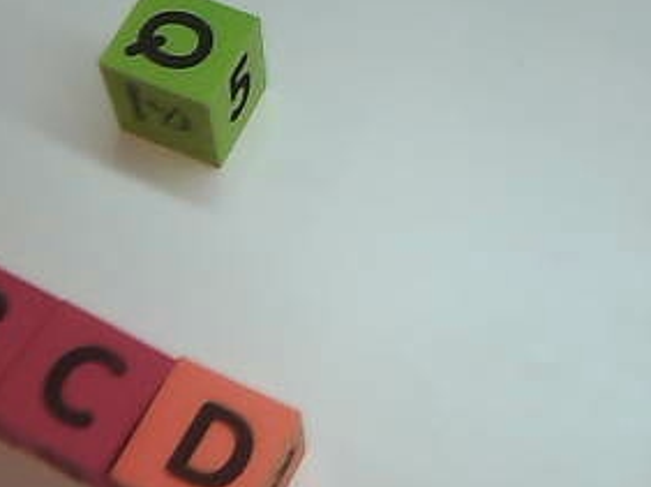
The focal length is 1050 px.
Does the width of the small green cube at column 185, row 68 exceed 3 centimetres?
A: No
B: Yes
B
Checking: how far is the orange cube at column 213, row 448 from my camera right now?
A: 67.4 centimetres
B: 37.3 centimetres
B
